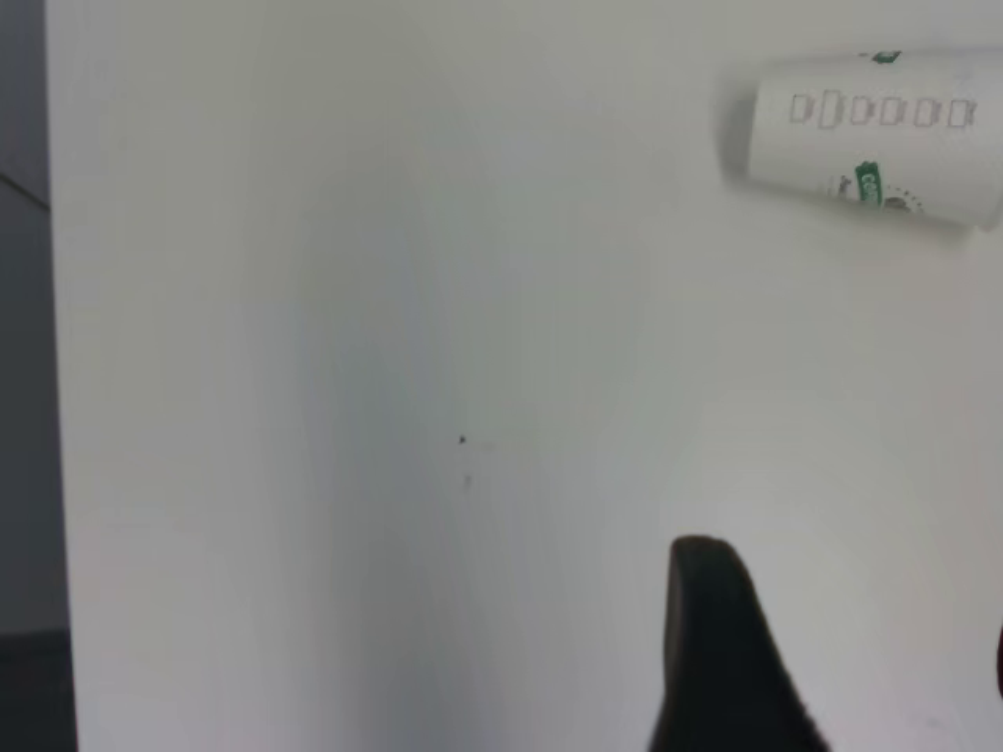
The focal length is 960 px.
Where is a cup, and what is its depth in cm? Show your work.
Position in the image: (870, 138)
Edges: (860, 54), (860, 206)
Span in the image = 206 - 54 = 152 px
True span: about 7.2 cm
Depth = focal length * true span / span in the image = 960 * 7.2 / 152 = 45.5 cm
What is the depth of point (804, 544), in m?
0.483
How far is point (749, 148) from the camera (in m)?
0.532
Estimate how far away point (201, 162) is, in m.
0.563
